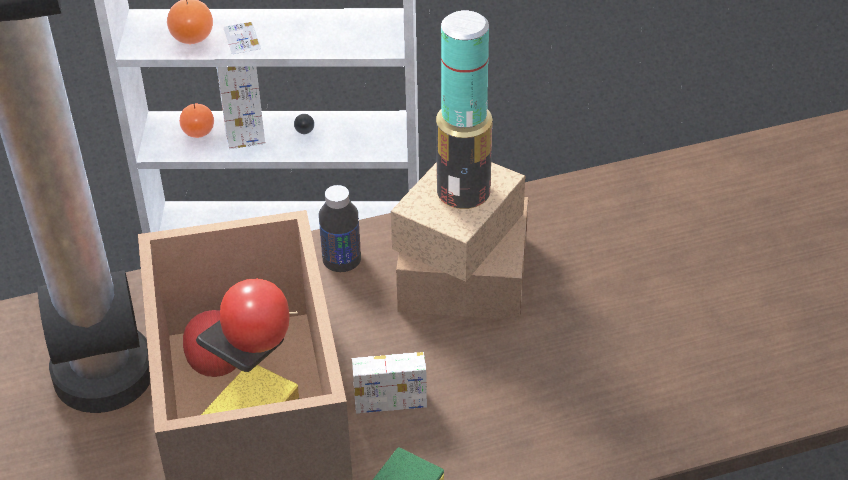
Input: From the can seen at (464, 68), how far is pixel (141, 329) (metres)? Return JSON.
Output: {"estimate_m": 0.54}
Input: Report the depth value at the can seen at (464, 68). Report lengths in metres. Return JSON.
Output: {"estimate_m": 1.63}
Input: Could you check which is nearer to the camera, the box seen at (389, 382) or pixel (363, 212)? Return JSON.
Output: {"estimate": "box seen at (389, 382)"}
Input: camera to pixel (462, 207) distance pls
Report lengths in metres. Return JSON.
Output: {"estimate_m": 1.77}
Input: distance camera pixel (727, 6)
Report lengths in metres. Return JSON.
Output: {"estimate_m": 3.54}
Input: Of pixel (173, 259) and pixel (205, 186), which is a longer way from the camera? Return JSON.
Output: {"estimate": "pixel (205, 186)"}
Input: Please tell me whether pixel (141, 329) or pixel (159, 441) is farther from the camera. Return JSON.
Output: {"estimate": "pixel (141, 329)"}
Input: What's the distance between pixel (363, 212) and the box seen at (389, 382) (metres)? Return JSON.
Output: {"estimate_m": 1.33}
